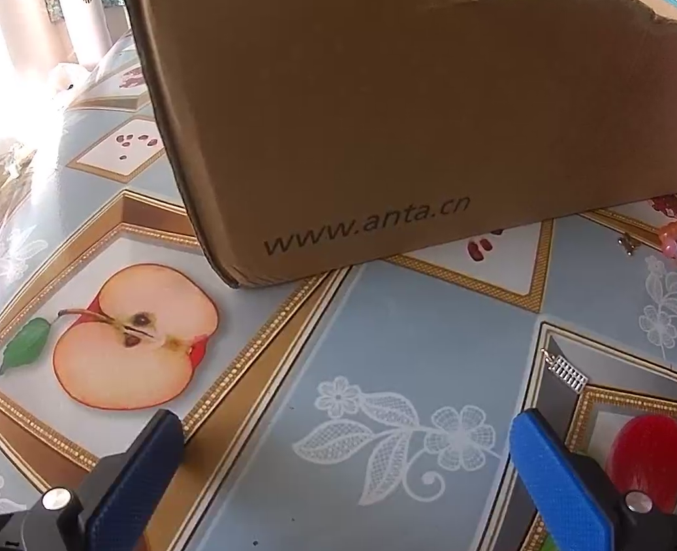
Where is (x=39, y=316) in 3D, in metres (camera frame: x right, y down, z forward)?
(-0.129, 0.015, 0.138)

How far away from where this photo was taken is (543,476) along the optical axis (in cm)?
8.1

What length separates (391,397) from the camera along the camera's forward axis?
0.119m

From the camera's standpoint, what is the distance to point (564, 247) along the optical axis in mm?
159

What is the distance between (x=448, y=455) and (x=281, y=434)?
5.0 centimetres

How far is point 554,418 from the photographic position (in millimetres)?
111

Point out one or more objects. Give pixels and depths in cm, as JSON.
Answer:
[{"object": "table", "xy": [373, 350], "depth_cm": 13.0}]

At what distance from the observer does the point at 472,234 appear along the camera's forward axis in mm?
160

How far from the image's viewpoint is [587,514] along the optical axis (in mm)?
59

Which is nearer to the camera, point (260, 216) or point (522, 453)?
point (522, 453)

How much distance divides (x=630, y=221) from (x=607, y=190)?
0.027m

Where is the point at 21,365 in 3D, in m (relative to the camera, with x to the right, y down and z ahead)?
(-0.128, 0.033, 0.122)

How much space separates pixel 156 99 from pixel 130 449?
0.278ft

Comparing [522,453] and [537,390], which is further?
[537,390]

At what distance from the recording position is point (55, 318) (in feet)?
0.451

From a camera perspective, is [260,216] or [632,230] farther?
[632,230]

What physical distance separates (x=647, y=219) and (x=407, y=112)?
16.8cm

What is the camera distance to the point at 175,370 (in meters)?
0.125
